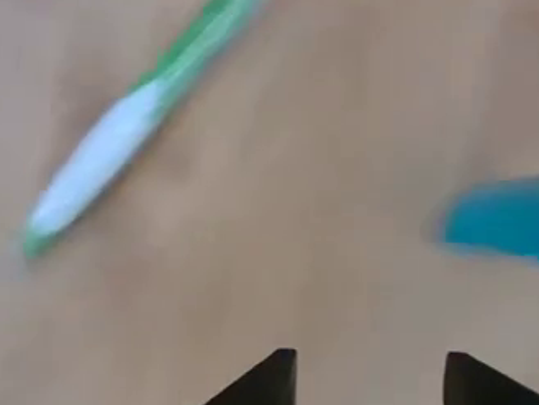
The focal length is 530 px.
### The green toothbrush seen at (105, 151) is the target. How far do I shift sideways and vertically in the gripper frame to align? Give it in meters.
0.077 m left and 0.037 m up.

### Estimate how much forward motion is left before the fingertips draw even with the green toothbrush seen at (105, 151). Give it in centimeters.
Around 7.2 cm.

